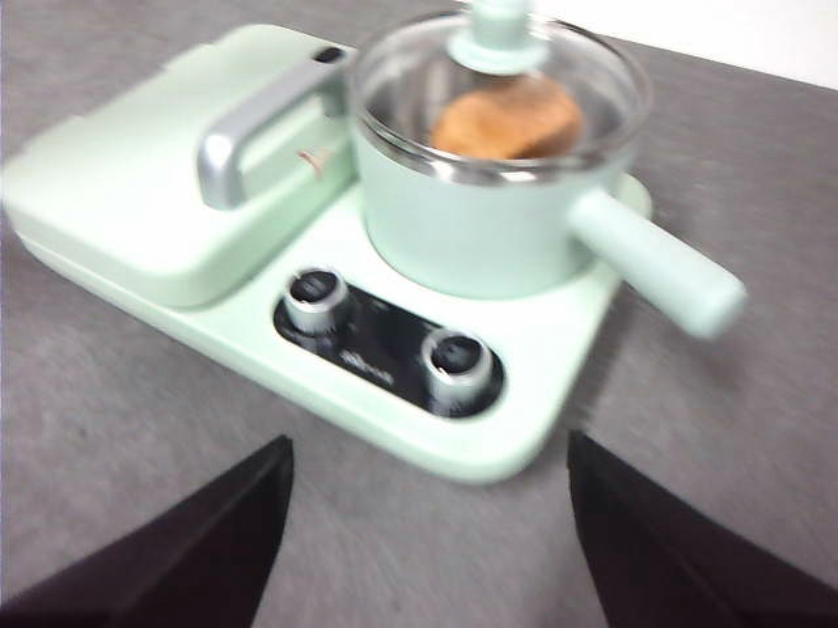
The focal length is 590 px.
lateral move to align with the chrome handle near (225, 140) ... 4 inches to the left
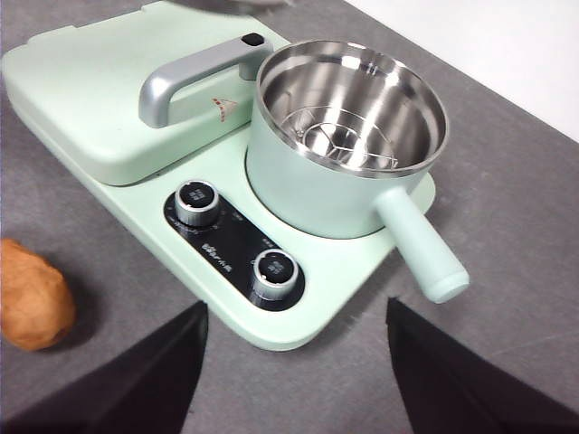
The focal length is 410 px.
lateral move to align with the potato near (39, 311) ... 7 inches to the left
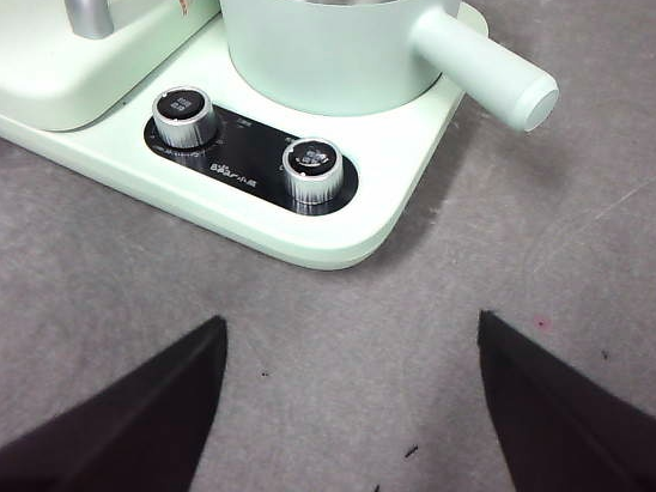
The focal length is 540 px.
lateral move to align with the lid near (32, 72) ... 7 inches to the left
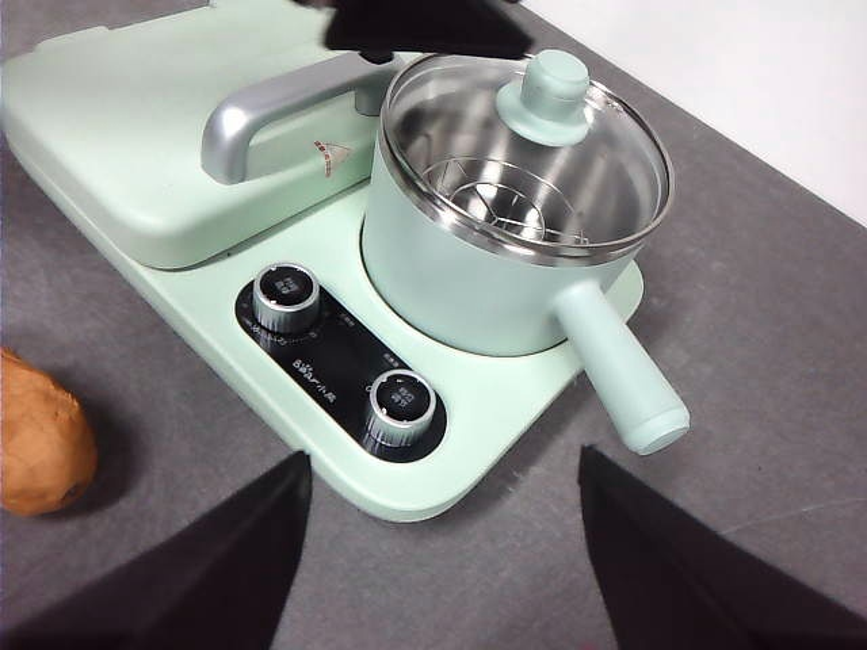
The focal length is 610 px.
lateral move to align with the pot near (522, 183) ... 2 inches to the right
